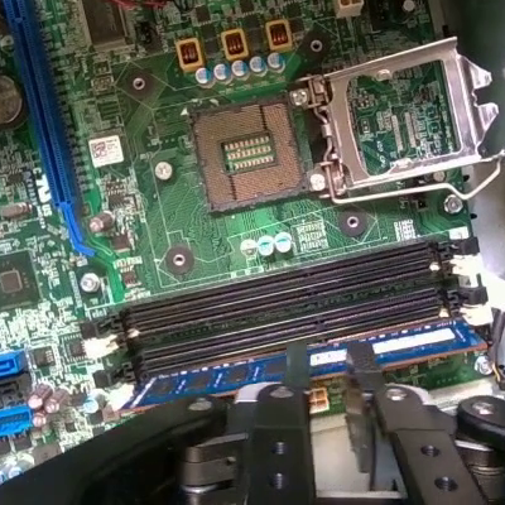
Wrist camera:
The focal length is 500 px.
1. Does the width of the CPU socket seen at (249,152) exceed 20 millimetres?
yes
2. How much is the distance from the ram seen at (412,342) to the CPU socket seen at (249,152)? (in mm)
99 millimetres
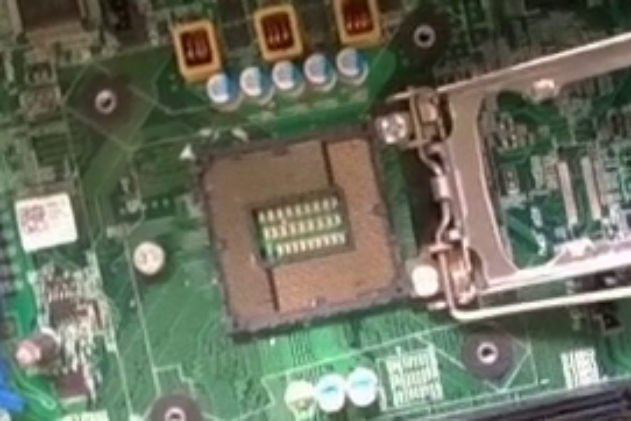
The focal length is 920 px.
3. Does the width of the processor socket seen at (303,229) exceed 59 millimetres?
no
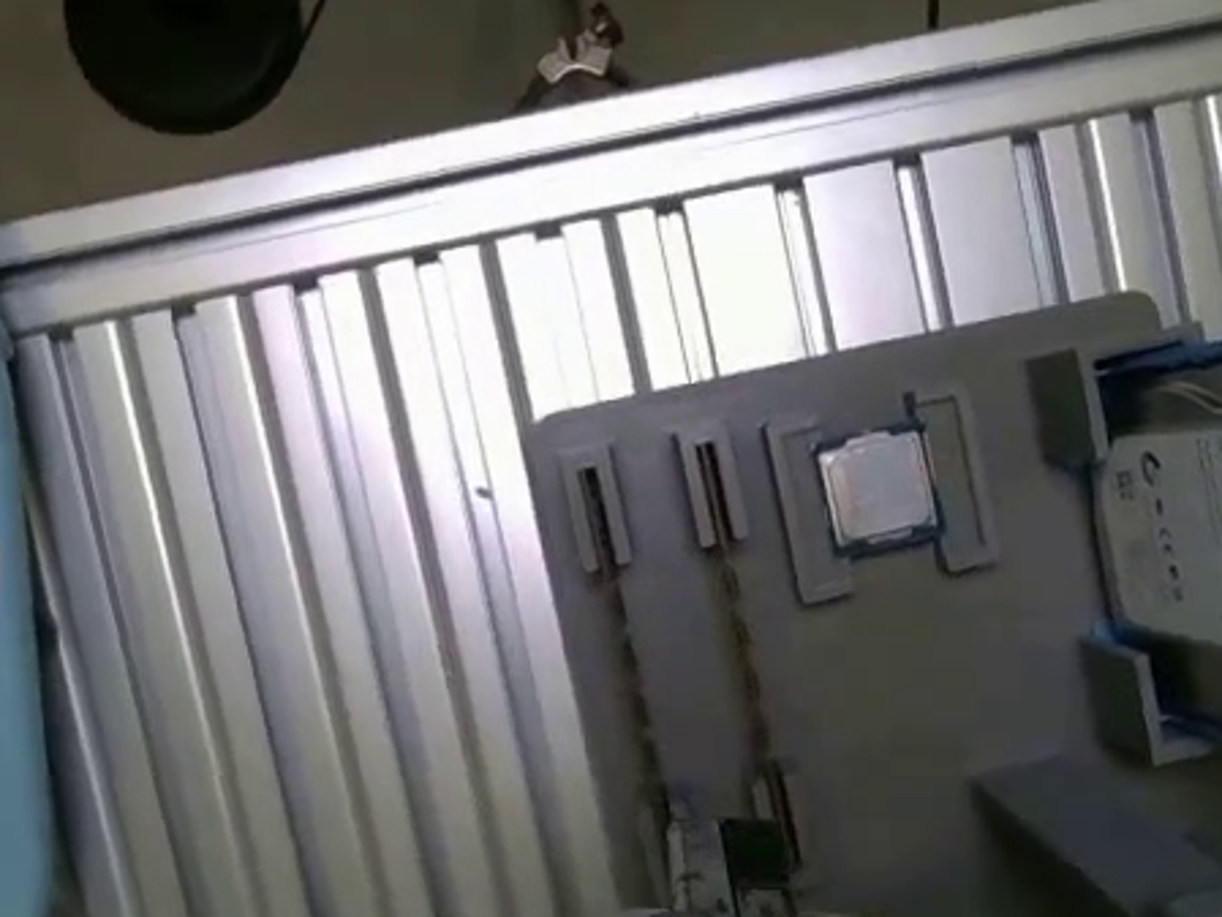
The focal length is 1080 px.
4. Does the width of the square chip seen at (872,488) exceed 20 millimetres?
yes
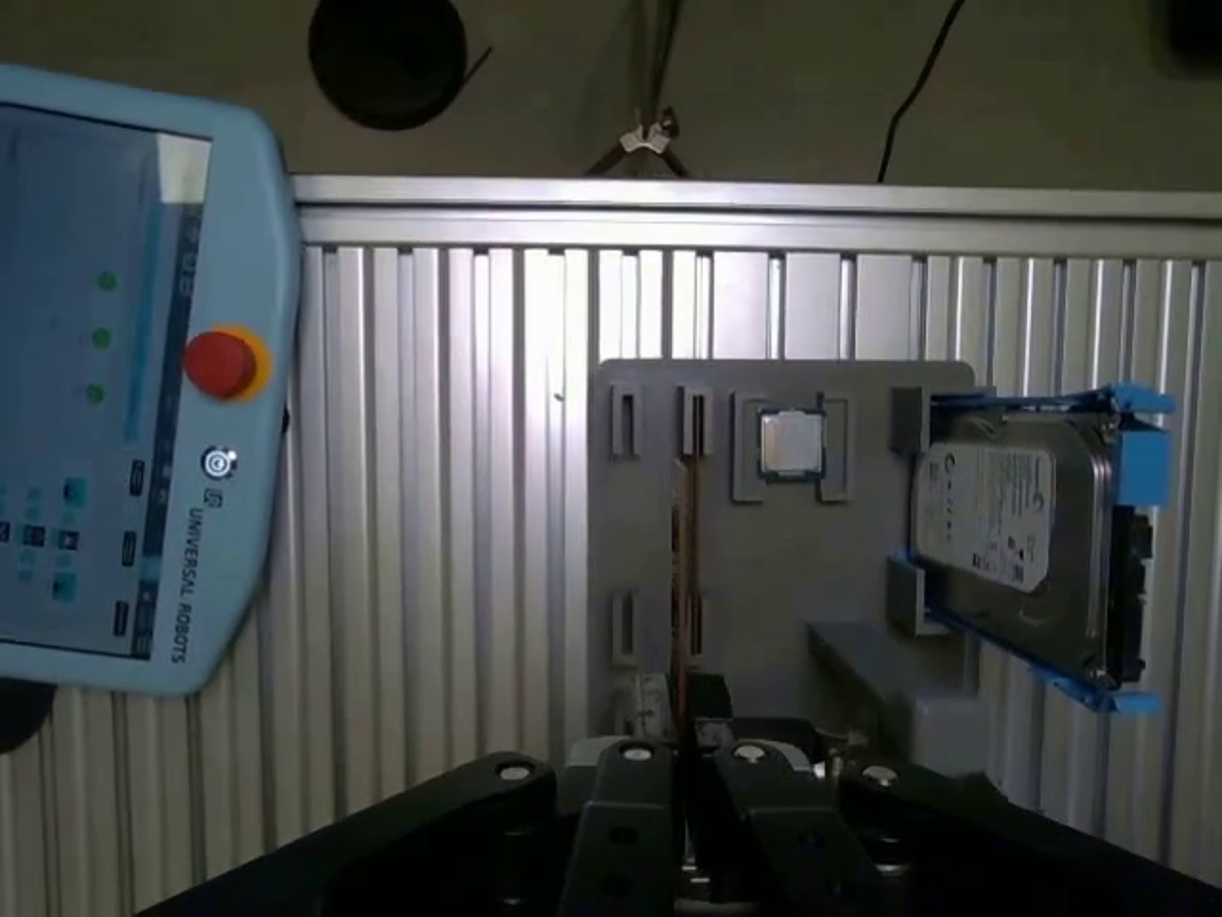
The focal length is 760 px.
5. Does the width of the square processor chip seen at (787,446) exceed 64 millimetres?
no
